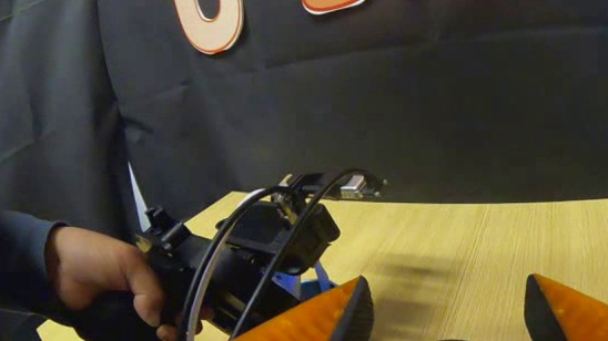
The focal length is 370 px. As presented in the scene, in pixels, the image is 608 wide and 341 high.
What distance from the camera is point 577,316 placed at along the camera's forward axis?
0.086m

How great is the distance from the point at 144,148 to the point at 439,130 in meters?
0.743

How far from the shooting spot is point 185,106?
0.802 m

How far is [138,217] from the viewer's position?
960 mm

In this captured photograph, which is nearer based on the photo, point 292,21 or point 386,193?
point 292,21

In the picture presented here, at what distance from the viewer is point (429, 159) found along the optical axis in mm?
510

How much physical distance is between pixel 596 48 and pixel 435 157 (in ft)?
0.953

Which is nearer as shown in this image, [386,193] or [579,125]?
[579,125]

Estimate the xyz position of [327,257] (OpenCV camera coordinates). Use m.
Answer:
(0.029, 0.150, 0.538)

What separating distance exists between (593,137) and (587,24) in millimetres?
169

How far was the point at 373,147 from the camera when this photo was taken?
0.560 meters

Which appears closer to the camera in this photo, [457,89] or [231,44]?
[457,89]

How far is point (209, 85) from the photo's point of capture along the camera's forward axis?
0.724m

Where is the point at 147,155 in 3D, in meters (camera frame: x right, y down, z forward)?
(-0.424, -0.030, 0.886)

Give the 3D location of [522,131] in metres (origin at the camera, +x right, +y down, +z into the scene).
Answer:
(0.276, -0.055, 0.394)

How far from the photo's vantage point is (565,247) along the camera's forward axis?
34.4 cm

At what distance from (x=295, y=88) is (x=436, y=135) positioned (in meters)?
0.247

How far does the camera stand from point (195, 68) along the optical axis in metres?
0.721

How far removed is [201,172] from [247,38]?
40.0cm

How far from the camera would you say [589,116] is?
32.4cm

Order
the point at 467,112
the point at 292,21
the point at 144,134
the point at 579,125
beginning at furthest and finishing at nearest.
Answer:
the point at 144,134, the point at 292,21, the point at 467,112, the point at 579,125

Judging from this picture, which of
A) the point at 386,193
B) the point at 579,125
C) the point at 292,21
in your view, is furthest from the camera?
the point at 386,193

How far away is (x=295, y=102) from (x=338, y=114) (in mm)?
86
